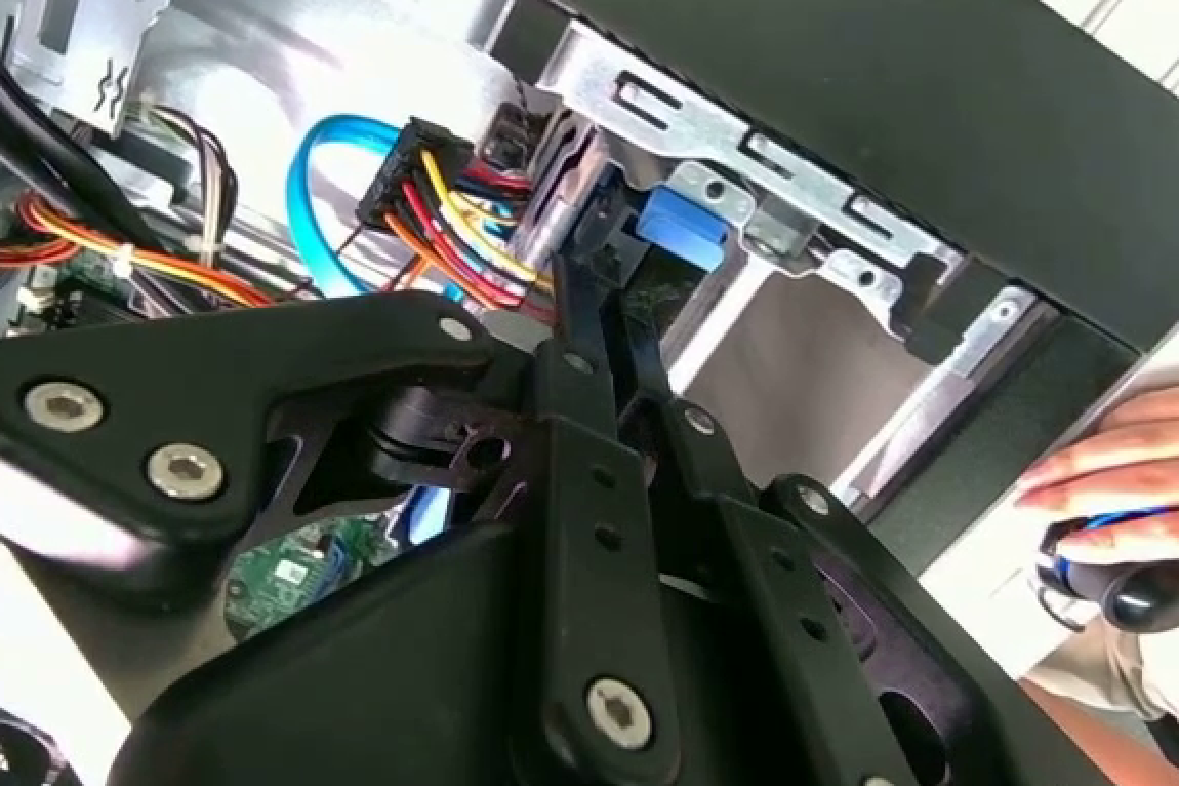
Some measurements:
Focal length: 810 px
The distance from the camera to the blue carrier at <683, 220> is 15 cm.
